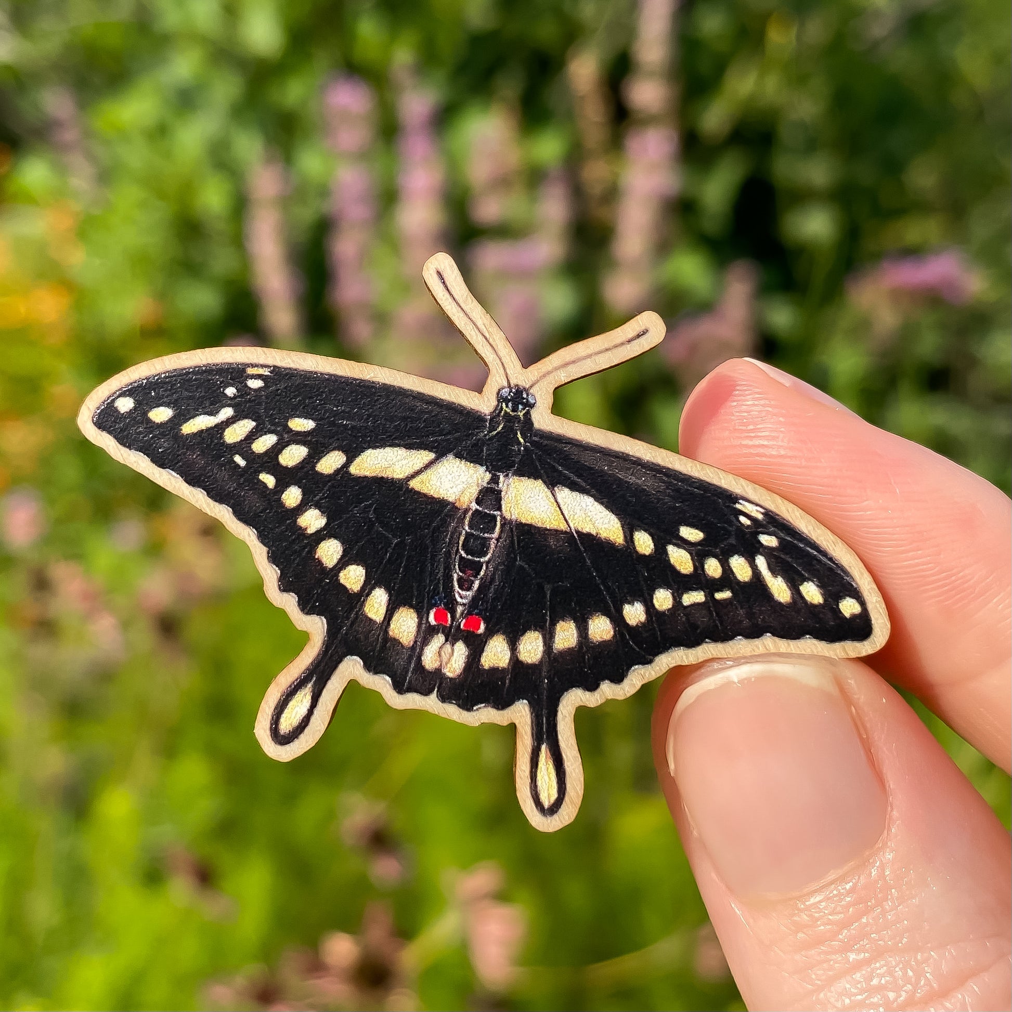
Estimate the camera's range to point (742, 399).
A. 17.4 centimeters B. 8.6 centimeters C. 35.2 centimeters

B

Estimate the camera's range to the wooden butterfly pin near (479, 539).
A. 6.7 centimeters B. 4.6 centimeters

A

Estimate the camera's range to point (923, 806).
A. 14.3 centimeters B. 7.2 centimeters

B

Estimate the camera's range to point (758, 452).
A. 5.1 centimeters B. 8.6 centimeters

B

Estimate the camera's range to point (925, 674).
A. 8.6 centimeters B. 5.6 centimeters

A

